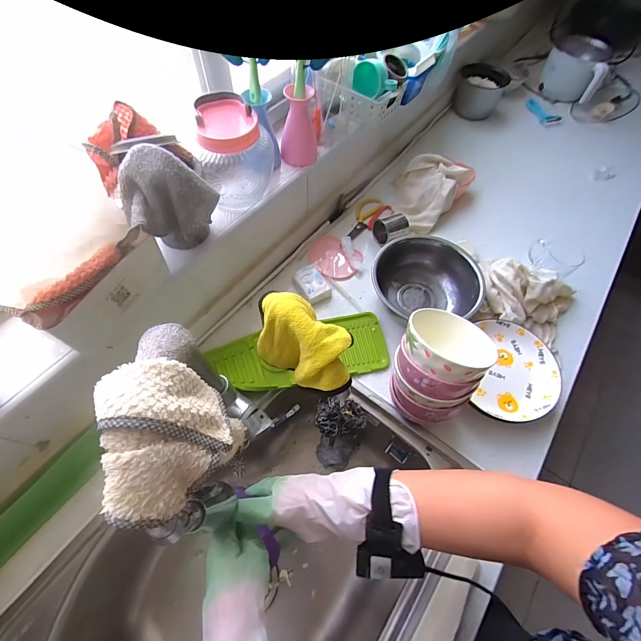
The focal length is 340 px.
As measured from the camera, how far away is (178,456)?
23.1 centimetres

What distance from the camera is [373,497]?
0.337 meters

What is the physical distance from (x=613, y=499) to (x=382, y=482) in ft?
6.926

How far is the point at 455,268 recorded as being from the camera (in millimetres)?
673

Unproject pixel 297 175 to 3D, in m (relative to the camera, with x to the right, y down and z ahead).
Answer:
(-0.043, -0.272, 0.634)

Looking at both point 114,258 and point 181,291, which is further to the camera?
point 181,291

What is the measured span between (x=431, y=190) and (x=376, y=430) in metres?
0.541

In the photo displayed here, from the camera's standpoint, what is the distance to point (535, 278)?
61.5cm

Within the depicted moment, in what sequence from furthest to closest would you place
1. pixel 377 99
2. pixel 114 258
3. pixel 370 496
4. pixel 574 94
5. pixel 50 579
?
pixel 574 94
pixel 377 99
pixel 50 579
pixel 114 258
pixel 370 496

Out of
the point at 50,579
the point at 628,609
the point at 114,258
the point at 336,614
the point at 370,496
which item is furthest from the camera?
the point at 336,614

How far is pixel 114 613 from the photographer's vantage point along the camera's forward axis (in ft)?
1.695

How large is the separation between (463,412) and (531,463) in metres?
0.122

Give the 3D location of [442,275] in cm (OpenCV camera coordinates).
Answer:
(24.8, -9.1, 69.2)

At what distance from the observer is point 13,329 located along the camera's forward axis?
445mm

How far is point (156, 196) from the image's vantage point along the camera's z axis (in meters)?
0.400

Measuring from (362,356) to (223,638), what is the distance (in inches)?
16.41

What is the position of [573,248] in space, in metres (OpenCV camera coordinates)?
(0.478, -0.137, 0.642)

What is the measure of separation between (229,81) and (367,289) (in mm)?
428

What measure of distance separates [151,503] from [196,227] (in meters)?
0.326

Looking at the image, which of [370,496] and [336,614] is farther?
[336,614]

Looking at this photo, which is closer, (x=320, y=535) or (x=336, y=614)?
(x=320, y=535)

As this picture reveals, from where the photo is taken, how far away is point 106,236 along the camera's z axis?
1.348 feet

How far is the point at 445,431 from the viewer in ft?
1.831
